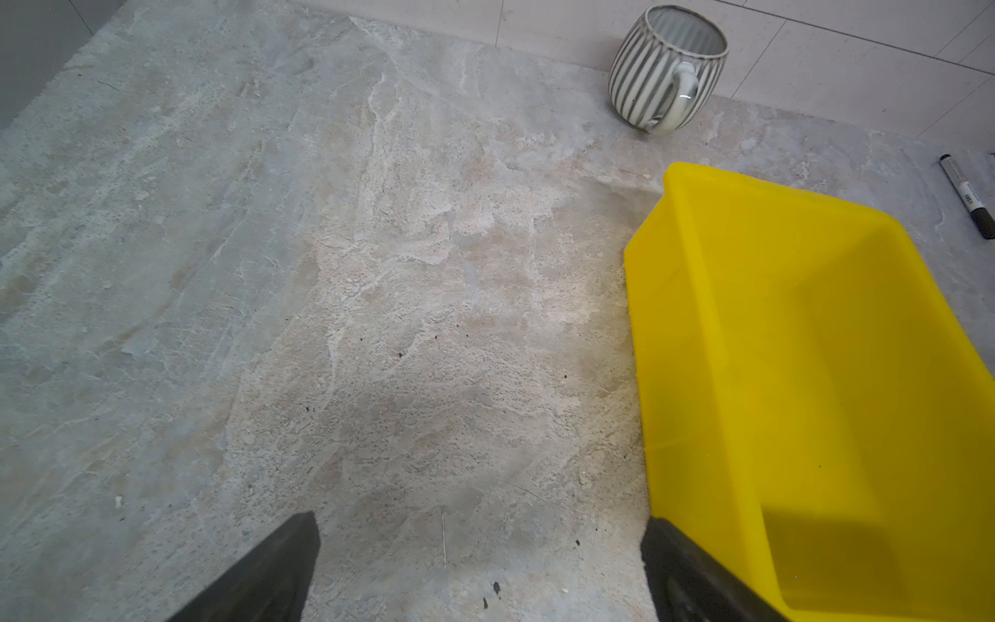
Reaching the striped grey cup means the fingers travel 153 mm right, 131 mm up and 295 mm forward.
